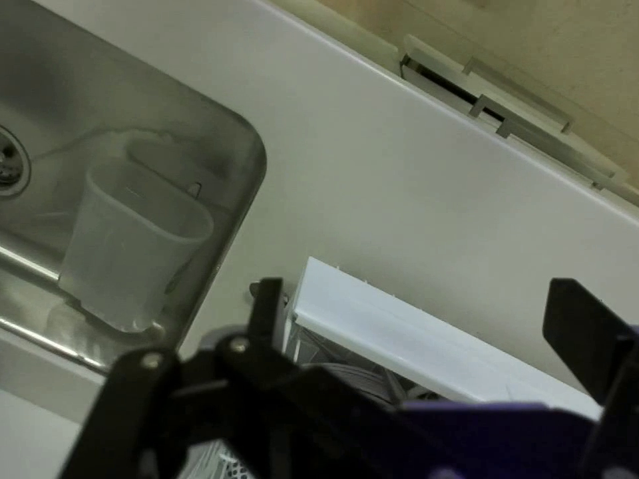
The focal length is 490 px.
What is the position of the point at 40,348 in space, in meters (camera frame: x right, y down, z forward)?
(-0.372, 0.145, 0.653)

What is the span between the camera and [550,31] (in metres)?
1.13

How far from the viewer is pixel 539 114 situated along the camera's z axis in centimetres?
85.3

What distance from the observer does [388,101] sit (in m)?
0.45

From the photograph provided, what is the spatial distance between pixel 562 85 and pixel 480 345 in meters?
0.94

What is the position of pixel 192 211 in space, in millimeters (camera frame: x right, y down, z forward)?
(-167, -37, 643)

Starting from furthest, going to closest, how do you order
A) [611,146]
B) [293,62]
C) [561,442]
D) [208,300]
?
[611,146] > [208,300] > [293,62] > [561,442]

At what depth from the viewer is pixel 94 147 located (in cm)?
62.5

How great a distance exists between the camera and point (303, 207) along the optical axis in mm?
506

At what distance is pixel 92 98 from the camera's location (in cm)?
59.4

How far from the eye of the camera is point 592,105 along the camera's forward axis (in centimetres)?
119.7

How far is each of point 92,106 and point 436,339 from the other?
48.6cm

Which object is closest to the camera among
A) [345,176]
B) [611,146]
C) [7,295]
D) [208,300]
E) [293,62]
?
[293,62]

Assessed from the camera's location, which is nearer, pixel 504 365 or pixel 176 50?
pixel 176 50

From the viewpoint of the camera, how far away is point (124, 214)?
1.912 ft

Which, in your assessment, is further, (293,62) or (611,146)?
(611,146)

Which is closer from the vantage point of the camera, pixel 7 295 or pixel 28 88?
pixel 28 88

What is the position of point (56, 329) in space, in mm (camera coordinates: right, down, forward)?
(-354, 122, 661)

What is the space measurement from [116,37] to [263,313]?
41.8 centimetres

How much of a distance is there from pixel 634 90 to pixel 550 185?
0.94m

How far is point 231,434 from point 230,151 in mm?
509

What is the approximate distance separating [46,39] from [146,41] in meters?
0.21

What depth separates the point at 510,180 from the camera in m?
0.47
